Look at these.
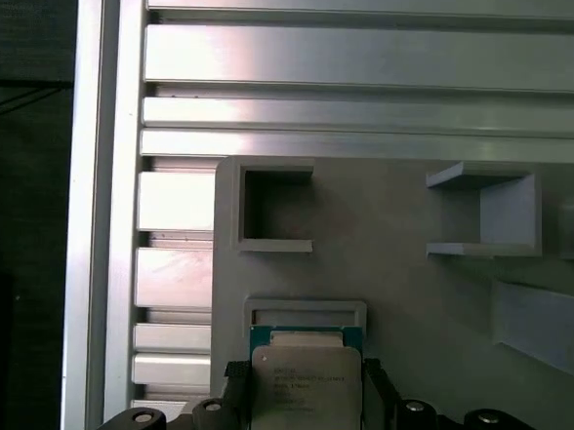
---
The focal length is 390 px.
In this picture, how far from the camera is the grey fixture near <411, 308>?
Around 0.194 m.
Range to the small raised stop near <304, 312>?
Around 0.182 m.
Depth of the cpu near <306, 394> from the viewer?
Around 0.146 m.
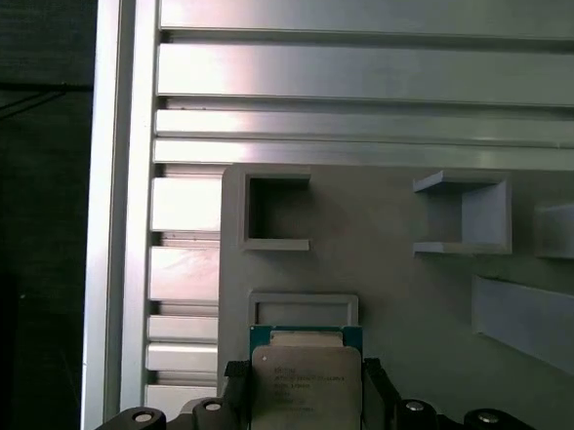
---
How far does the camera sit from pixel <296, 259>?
Around 0.215 m.
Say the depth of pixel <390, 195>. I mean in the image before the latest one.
Around 0.197 m.
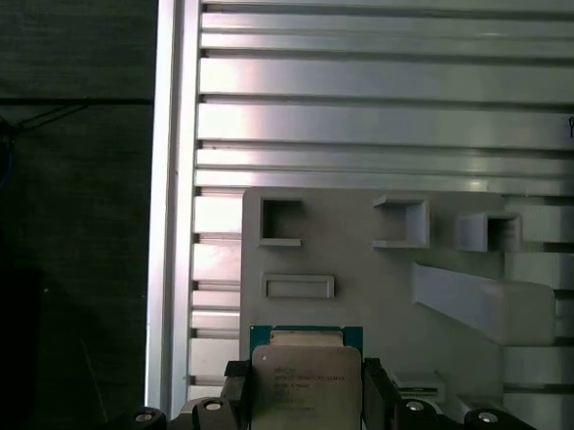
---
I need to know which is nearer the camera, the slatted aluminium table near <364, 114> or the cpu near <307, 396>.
The cpu.
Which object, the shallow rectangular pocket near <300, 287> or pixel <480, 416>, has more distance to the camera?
The shallow rectangular pocket near <300, 287>.
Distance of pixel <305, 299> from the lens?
Around 0.316 m.
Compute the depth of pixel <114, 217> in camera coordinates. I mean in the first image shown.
Around 0.203 m.
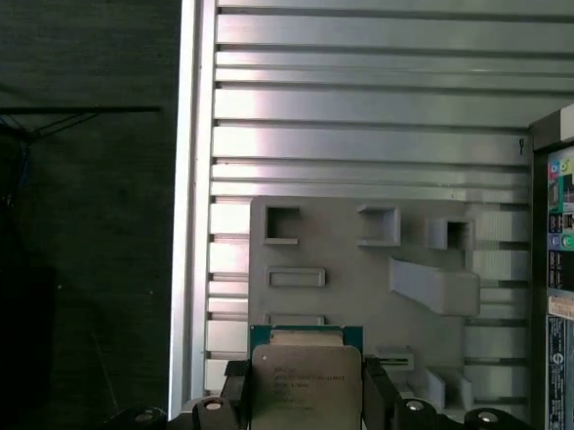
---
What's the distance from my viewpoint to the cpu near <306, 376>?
Around 0.148 m.
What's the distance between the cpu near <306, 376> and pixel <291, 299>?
Around 0.240 m.
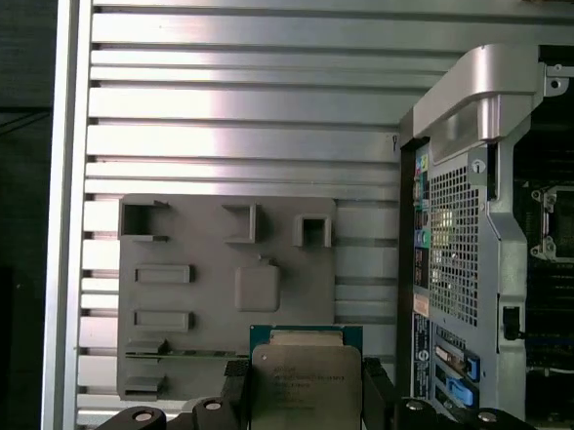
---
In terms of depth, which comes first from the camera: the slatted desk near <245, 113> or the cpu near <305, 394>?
The cpu.
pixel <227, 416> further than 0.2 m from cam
No.
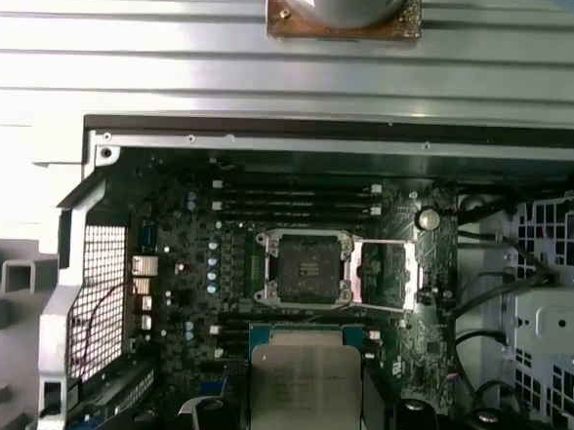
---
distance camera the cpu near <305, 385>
Around 0.148 m.
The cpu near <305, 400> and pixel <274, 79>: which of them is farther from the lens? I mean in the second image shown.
Pixel <274, 79>.
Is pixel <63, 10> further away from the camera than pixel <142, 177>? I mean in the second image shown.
Yes.
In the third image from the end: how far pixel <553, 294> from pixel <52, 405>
Around 1.416 m.
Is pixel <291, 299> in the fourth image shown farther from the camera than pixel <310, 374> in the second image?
Yes.
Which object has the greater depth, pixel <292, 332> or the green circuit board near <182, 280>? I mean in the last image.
The green circuit board near <182, 280>.
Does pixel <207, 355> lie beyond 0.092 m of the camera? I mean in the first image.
Yes.
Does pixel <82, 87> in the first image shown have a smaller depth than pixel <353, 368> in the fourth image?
No.
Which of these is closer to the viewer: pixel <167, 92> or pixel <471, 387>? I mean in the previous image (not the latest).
Pixel <471, 387>.
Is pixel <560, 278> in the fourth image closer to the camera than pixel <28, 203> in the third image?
Yes.
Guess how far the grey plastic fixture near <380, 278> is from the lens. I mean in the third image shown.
Around 0.319 m.
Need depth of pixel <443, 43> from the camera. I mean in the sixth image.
Around 0.407 m.
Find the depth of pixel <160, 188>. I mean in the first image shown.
Around 0.204 m.
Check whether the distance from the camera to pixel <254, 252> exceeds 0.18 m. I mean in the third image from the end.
Yes.
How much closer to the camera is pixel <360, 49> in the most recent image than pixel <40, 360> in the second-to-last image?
0.804 m.
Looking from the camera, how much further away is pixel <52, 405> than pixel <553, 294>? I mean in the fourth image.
Around 0.837 m.
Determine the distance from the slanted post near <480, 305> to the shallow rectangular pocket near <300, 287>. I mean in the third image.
Around 0.143 m.
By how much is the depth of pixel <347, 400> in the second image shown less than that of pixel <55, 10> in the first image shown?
0.959 m.
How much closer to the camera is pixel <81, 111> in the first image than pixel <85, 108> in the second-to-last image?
0.199 m.
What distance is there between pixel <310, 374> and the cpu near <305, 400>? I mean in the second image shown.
Around 0.010 m.
